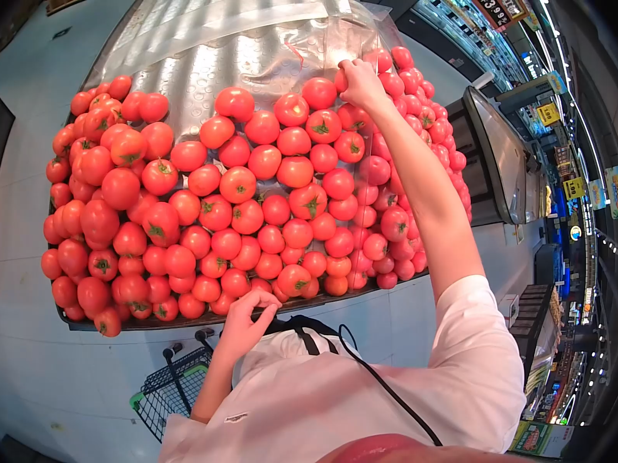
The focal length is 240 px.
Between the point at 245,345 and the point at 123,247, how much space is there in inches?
11.66

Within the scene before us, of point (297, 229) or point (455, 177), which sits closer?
point (297, 229)

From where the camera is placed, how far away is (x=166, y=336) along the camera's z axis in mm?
1136

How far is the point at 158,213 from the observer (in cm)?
35.1

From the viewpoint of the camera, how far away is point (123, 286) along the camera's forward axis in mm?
359

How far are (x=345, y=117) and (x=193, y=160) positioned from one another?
0.329 m

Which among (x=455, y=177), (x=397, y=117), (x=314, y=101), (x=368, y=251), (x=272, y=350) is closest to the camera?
(x=397, y=117)

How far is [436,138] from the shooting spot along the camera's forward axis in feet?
2.094

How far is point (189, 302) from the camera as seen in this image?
0.482 metres

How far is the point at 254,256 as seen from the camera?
1.689ft

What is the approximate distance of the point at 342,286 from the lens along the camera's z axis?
0.644 metres

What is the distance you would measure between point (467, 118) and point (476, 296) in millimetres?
2371

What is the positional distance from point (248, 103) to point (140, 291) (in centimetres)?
42.0

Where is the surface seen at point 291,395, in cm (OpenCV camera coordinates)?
(-2.2, 22.3, 26.8)

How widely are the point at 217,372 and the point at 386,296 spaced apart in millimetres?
1640

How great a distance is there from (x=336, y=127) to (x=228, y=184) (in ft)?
0.833

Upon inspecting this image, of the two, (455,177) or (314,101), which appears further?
(455,177)

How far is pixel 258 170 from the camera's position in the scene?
46.1cm

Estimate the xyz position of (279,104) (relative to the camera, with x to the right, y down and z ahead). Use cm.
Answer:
(-5.7, -26.0, 43.3)

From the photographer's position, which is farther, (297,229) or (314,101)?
(297,229)

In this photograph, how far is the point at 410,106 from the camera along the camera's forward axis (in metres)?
0.561

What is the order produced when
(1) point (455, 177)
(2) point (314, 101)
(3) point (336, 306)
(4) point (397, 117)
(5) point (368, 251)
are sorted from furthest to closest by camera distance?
1. (3) point (336, 306)
2. (1) point (455, 177)
3. (5) point (368, 251)
4. (2) point (314, 101)
5. (4) point (397, 117)

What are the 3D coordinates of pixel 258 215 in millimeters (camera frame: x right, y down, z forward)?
(-106, -34, 490)
